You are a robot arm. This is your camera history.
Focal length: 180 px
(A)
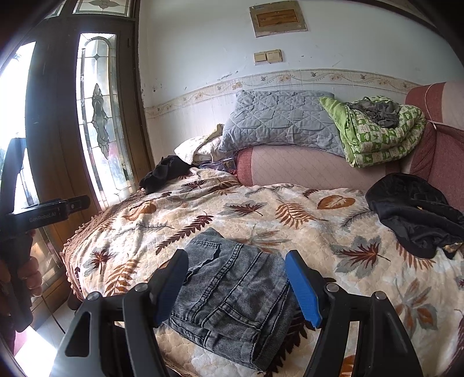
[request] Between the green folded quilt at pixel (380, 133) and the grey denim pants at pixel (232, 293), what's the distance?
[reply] In the real scene, the green folded quilt at pixel (380, 133) and the grey denim pants at pixel (232, 293) are separated by 697 millimeters, point to point.
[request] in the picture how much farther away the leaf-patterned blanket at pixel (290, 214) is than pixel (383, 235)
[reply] The difference in camera distance, the leaf-patterned blanket at pixel (290, 214) minus pixel (383, 235), is 178 millimeters.
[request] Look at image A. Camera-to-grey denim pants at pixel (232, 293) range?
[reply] The distance from the camera to the grey denim pants at pixel (232, 293) is 246 millimeters.
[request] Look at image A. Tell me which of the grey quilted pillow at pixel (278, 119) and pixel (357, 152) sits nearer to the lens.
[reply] Comparing the grey quilted pillow at pixel (278, 119) and pixel (357, 152), the smaller distance from the camera belongs to pixel (357, 152).
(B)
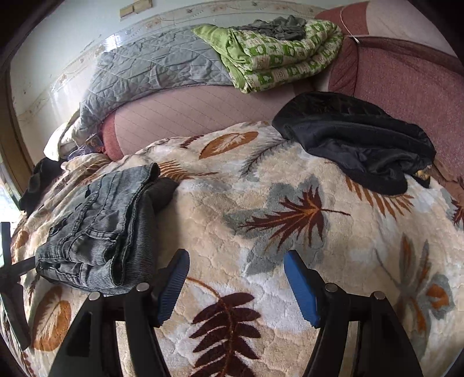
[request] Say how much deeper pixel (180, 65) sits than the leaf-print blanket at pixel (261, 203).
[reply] Pixel (180, 65) sits deeper in the scene than the leaf-print blanket at pixel (261, 203), by 162 millimeters.
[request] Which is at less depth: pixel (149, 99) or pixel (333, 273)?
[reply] Of pixel (333, 273) and pixel (149, 99), the one nearer the lens is pixel (333, 273).
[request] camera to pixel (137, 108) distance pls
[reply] Pixel (137, 108) lies at roughly 472 millimeters from the camera.
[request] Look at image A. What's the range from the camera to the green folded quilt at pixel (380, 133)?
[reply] As far as I can tell, the green folded quilt at pixel (380, 133) is 451 millimeters from the camera.
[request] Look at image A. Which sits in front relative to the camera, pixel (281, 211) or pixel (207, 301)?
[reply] Of pixel (207, 301) and pixel (281, 211), the one nearer the lens is pixel (207, 301).
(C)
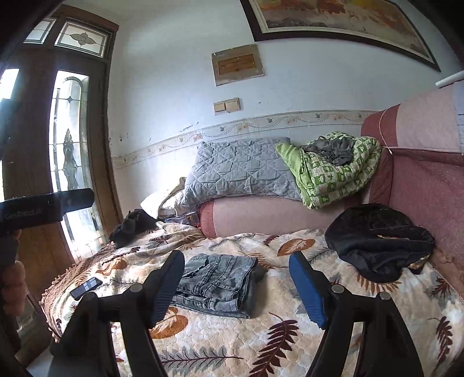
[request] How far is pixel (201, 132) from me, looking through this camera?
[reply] Measured from the camera, pixel (201, 132) is 1090 millimeters away.
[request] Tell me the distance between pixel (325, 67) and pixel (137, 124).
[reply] A string stretched from pixel (325, 67) to pixel (137, 124) would measure 1453 millimeters.
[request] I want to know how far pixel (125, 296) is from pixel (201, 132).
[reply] The direct distance between pixel (125, 296) and pixel (201, 132) works out to 1160 millimeters.
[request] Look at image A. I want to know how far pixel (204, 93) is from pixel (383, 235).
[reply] The straight-line distance between pixel (204, 93) and pixel (383, 235) is 1254 millimeters.
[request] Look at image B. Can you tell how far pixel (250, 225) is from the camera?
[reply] The depth of pixel (250, 225) is 207 millimeters.
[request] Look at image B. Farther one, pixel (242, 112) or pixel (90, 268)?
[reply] Between pixel (242, 112) and pixel (90, 268), the object deeper in the scene is pixel (242, 112).
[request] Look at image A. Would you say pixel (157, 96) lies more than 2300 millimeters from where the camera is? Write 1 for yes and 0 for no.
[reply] 0
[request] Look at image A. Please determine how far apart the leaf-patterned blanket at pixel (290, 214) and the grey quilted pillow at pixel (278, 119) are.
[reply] The straight-line distance between the leaf-patterned blanket at pixel (290, 214) and the grey quilted pillow at pixel (278, 119) is 455 millimeters.
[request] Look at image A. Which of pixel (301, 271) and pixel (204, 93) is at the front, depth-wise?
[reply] Of pixel (301, 271) and pixel (204, 93), the camera is closer to pixel (301, 271).
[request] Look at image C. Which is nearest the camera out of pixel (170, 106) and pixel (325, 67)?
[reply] In the depth comparison of pixel (170, 106) and pixel (325, 67), the closer one is pixel (325, 67).
